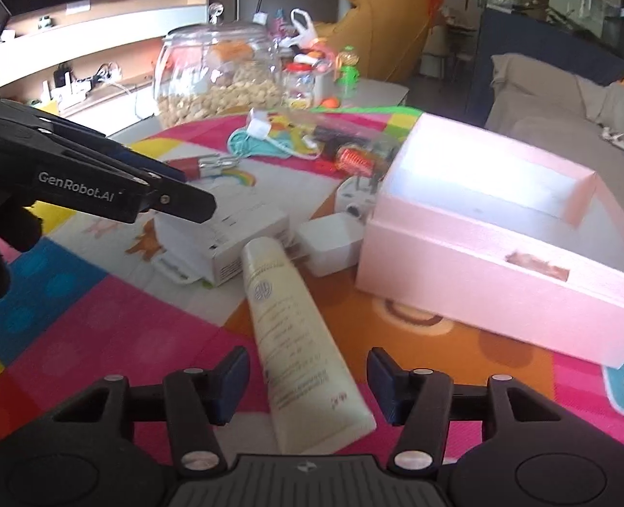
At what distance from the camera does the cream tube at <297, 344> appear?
12.8 cm
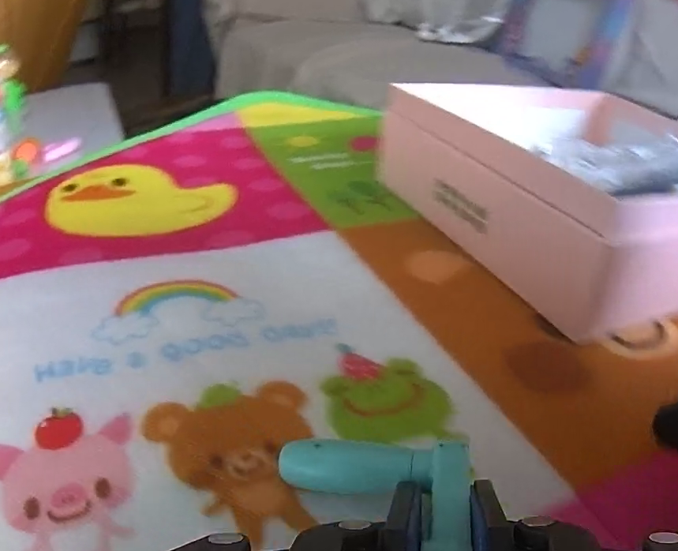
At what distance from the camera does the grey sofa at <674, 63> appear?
105.3 cm
